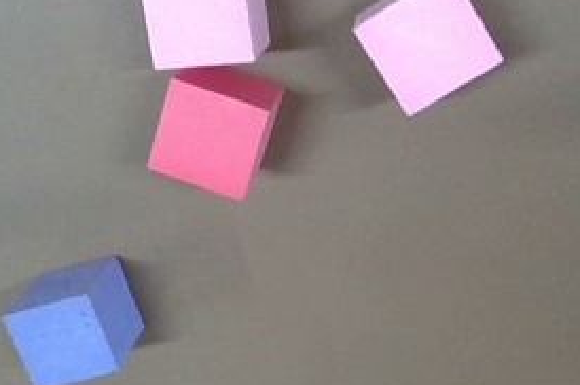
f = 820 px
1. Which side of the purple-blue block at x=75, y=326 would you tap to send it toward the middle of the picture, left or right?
left
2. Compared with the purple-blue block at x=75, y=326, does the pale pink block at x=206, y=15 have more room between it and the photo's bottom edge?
yes
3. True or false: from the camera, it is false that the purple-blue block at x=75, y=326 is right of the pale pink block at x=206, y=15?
true
